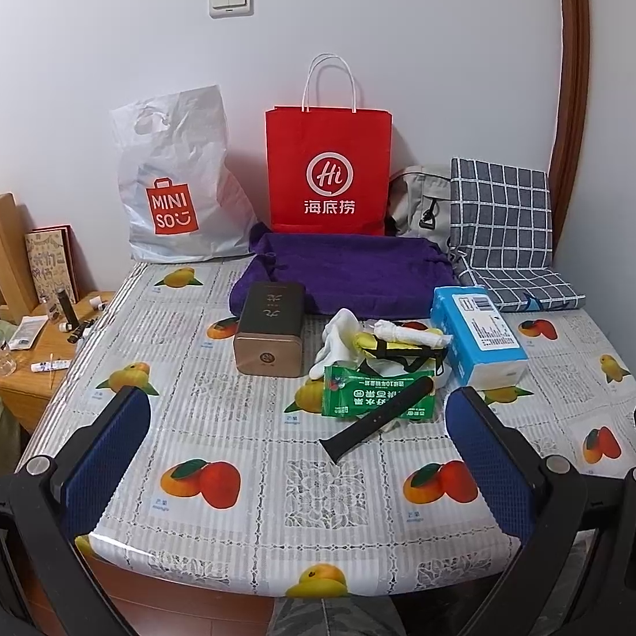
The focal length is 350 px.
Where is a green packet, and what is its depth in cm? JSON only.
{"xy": [354, 393], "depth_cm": 36.7}
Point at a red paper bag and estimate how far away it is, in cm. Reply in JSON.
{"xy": [328, 159], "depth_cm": 61.3}
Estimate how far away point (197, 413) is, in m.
0.384
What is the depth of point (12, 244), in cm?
72.9
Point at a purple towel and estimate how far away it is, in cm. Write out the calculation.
Pixel: (377, 276)
Opposite edges: (246, 269), (453, 275)
Size in pixels = sqrt((453 - 246)^2 + (275 - 269)^2) = 207 px
True size ≈ 35.4 cm
Distance = focal length * true size / size in pixels = 350 * 35.4 / 207 = 59.9 cm
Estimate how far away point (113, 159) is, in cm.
71.5
